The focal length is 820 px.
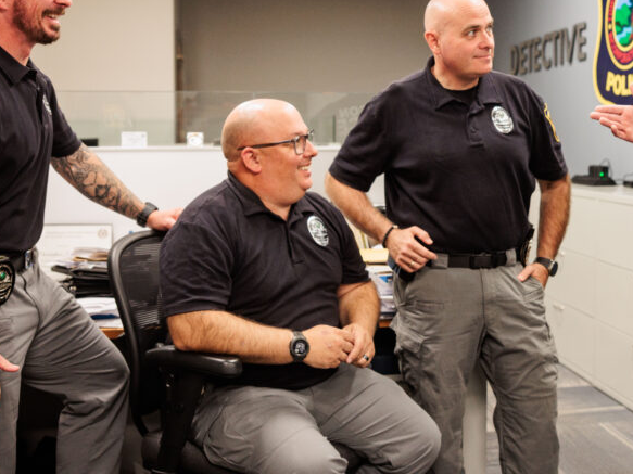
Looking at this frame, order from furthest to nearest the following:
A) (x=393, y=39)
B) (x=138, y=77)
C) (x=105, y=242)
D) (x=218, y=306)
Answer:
(x=393, y=39), (x=138, y=77), (x=105, y=242), (x=218, y=306)

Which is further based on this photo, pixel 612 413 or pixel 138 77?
pixel 138 77

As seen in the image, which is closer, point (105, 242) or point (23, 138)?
point (23, 138)

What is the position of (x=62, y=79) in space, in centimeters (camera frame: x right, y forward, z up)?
(-196, 655, 123)

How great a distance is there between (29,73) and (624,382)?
2.75 metres

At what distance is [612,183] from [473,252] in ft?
8.11

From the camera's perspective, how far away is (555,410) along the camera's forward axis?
2.11 metres

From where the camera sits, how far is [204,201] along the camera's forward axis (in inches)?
75.8

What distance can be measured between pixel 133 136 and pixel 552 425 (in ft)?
7.17

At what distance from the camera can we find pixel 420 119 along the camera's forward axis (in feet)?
6.82

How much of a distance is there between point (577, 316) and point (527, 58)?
2.62 m

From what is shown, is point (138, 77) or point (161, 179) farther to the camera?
point (138, 77)

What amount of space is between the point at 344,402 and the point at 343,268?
35cm

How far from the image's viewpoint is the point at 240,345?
5.87 feet

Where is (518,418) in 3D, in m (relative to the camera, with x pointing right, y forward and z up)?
(0.52, 2.09, -0.47)

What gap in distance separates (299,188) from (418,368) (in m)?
0.56

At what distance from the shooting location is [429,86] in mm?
2108

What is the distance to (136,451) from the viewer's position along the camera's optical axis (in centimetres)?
268

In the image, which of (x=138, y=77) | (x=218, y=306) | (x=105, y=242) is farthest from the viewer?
(x=138, y=77)

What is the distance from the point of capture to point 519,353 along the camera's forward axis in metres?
2.05

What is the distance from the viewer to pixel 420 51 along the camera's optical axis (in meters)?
8.21

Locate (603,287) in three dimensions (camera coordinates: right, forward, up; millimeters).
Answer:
(1337, 3708, -241)

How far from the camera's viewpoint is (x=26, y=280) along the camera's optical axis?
1.97 meters
